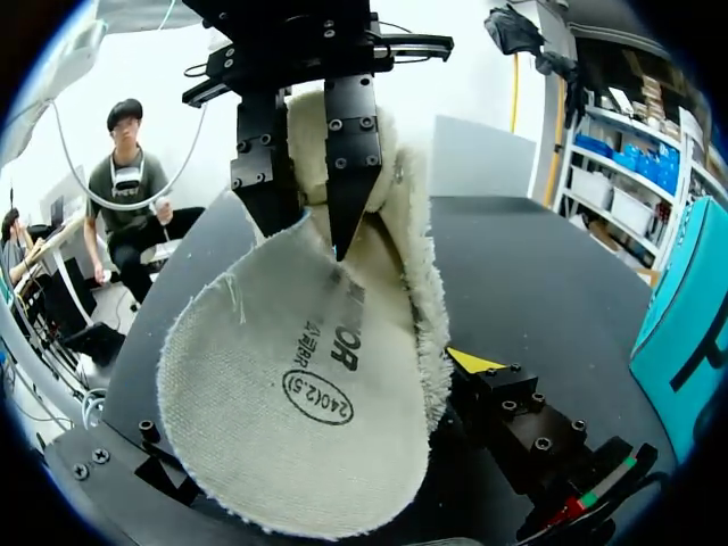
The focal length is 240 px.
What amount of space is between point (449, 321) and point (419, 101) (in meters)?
1.648

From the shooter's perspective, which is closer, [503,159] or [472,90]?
[503,159]

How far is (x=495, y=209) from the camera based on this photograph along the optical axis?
0.356 m

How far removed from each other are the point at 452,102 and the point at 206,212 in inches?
66.78

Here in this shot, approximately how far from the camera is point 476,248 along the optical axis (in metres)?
0.242

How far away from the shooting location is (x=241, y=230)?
0.871 feet

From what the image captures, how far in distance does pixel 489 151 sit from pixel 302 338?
0.455m

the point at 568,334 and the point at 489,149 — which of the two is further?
the point at 489,149

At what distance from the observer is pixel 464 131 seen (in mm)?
330

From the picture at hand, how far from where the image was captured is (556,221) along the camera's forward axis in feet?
1.147

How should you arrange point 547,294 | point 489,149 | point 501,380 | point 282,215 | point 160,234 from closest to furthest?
point 501,380, point 282,215, point 547,294, point 489,149, point 160,234

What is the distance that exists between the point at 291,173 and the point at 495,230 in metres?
0.278

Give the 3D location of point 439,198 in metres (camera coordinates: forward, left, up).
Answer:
(0.382, -0.125, 0.120)

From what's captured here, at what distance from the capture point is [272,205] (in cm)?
9.1

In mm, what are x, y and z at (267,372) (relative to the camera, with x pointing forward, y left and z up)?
(50, 23, -24)

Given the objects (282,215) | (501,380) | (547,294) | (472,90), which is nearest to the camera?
(501,380)

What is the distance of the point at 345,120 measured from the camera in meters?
0.079

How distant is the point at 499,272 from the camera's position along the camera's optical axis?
0.206m

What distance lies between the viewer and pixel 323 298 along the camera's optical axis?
77 millimetres

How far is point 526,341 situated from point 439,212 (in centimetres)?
23.3

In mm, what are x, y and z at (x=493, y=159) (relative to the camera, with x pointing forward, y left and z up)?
(376, -242, 208)

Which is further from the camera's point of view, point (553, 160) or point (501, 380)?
point (553, 160)

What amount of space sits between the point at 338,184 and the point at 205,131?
5.098ft
